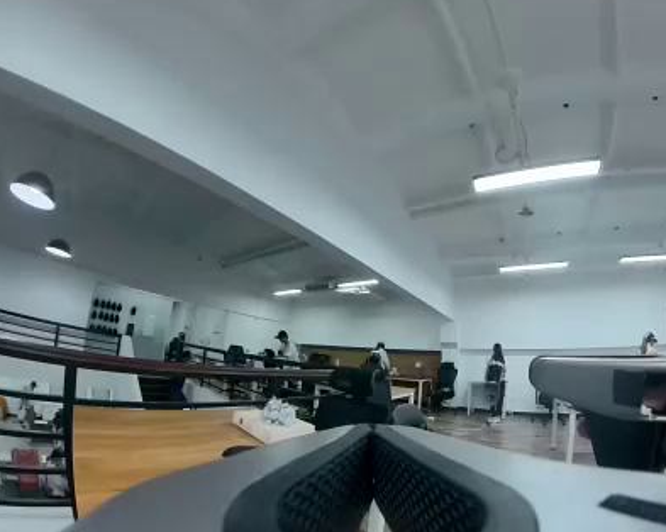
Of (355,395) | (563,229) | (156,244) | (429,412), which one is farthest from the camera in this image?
(156,244)

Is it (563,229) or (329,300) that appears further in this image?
(329,300)

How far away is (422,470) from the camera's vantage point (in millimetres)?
63

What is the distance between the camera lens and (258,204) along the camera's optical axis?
1863 mm

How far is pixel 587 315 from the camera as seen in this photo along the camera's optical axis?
3139mm

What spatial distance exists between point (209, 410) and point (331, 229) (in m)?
1.737

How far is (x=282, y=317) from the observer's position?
6.222m

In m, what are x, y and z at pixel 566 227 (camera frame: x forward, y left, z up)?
(3.108, -3.649, 0.734)

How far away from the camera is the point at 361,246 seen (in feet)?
8.937

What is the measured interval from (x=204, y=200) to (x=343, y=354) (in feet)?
13.544

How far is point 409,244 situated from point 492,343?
2.618m

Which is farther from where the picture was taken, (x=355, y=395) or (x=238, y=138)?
(x=238, y=138)

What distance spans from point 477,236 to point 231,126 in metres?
3.928

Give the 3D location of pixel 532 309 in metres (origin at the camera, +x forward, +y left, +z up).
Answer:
(3.831, -3.670, -0.717)

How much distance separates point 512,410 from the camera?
3.740m

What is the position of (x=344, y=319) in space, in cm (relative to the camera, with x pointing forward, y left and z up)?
(604.3, -27.0, -127.6)

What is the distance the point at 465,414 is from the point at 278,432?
4.927 meters

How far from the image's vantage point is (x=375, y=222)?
9.932ft

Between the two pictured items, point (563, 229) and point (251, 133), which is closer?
point (251, 133)

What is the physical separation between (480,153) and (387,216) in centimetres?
139.6

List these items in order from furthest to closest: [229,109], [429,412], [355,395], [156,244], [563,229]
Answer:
[156,244] > [429,412] > [563,229] > [229,109] > [355,395]

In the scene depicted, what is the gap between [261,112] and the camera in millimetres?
1908

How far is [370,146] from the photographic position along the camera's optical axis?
3.020 m
